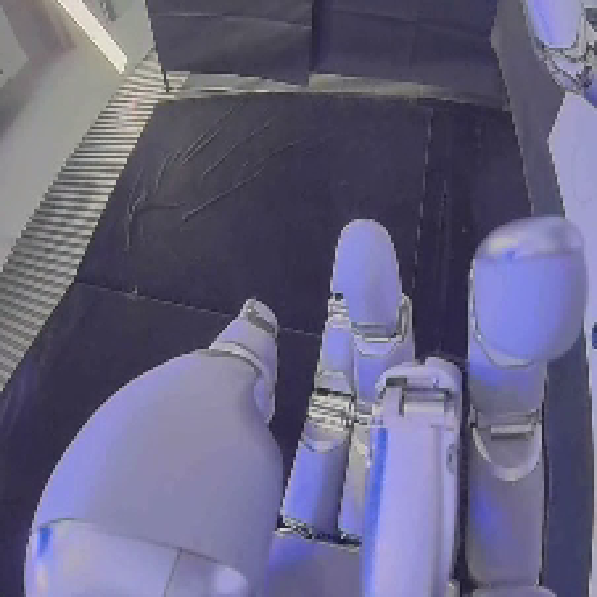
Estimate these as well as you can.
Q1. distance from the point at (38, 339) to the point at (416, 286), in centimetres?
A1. 125.9

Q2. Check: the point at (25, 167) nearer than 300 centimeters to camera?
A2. yes

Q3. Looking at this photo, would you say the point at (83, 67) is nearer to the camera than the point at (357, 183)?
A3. no

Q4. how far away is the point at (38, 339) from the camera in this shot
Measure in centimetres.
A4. 107.0

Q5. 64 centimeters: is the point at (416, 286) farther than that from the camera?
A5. yes

